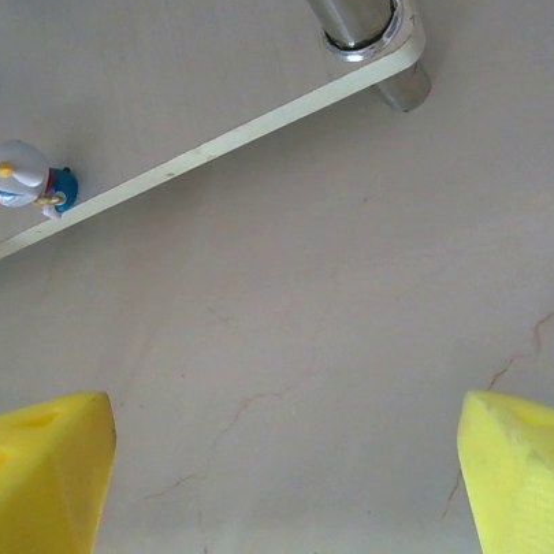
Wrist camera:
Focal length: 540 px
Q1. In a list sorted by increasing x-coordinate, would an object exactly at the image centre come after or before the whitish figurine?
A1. After

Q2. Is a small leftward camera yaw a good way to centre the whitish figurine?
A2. Yes

